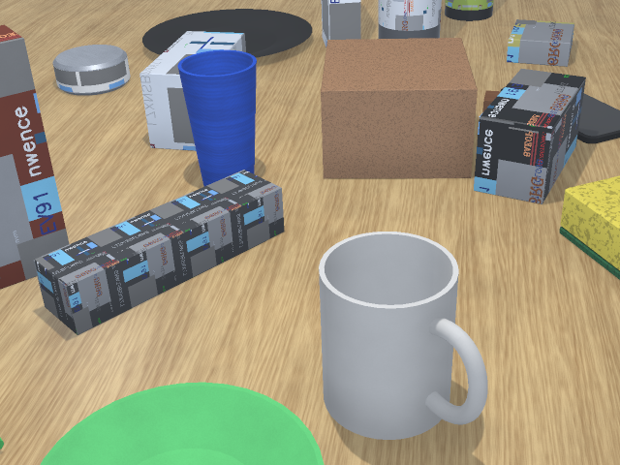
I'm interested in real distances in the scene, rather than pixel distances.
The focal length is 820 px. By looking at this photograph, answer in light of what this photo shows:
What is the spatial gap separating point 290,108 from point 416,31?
20.3cm

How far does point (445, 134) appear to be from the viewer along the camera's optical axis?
713 millimetres

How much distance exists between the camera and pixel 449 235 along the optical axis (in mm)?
652

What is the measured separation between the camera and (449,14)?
1.148 m

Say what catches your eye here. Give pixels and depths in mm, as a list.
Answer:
- box [158,250]: 580 mm
- mug [393,344]: 430 mm
- cup [221,110]: 677 mm

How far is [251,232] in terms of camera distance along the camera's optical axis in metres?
0.639

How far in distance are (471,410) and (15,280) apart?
1.186ft

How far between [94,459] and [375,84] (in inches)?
15.82

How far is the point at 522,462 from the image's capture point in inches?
17.62

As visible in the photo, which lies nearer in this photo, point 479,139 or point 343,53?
point 479,139

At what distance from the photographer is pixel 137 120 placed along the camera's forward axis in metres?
0.875

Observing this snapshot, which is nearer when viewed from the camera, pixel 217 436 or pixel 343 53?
pixel 217 436

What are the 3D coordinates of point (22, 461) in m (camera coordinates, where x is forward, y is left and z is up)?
(0.461, 0.161, -0.129)

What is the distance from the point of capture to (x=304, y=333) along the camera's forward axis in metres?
0.551

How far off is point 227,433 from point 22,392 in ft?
0.465

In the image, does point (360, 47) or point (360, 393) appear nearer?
point (360, 393)

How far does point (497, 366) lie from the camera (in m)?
0.516

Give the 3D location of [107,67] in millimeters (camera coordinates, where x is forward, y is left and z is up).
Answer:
(932, 230, 188)
